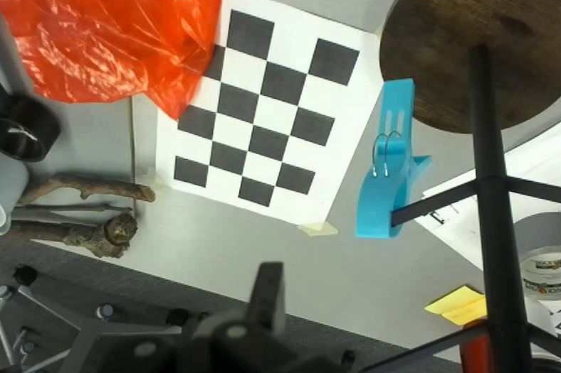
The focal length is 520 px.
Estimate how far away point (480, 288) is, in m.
0.696
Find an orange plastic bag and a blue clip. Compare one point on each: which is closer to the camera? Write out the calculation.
Orange plastic bag: at (111, 28), depth: about 47.2 cm
Blue clip: at (393, 173), depth: about 34.7 cm
Compare the depths: 34.7 < 47.2
Answer: blue clip
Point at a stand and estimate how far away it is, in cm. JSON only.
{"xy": [494, 184], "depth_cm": 32.2}
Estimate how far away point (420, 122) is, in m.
0.518
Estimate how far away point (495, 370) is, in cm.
25.0
